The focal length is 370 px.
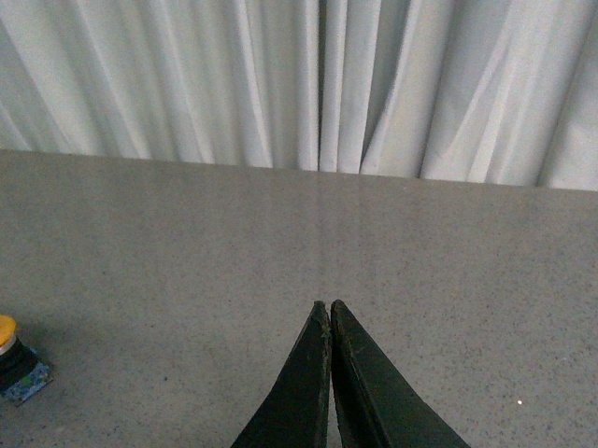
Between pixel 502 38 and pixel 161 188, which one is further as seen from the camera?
pixel 161 188

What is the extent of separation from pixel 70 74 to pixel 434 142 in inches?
26.09

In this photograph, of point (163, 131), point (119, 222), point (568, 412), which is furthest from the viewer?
point (163, 131)

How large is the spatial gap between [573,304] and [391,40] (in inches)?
15.49

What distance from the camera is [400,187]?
60.6cm

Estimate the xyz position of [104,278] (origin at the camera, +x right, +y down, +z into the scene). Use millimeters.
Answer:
(-238, 61, 452)

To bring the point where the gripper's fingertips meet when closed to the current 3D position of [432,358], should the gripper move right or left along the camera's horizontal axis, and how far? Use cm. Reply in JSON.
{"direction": "right", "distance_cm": 11.4}

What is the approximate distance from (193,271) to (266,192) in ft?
0.688

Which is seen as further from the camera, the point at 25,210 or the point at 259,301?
the point at 25,210

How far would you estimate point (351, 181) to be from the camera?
0.631m

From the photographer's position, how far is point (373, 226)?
521 mm

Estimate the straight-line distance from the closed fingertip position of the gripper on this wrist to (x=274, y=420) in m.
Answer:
0.043

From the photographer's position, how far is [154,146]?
2.427ft

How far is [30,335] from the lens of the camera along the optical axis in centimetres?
38.2

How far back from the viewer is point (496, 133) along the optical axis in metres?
0.543

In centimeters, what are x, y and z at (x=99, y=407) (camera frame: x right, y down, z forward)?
(-17.1, 15.4, 31.6)

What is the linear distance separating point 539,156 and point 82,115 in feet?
2.707

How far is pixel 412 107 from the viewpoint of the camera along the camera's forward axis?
568 millimetres

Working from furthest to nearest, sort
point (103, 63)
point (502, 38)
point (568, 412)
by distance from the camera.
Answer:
point (103, 63), point (502, 38), point (568, 412)

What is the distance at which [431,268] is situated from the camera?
0.442 meters

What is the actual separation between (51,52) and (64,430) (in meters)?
0.652

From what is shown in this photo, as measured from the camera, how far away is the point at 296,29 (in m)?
0.528

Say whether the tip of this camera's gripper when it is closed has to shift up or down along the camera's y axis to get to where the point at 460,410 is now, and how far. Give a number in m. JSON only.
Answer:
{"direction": "down", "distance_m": 0.125}

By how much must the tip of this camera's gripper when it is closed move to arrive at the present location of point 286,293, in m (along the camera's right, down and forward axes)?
(-0.022, 0.051, 0.319)

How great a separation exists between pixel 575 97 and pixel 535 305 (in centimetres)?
31.3

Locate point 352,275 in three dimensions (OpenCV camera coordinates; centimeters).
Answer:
(6.3, 5.6, 43.9)

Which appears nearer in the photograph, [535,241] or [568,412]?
[568,412]
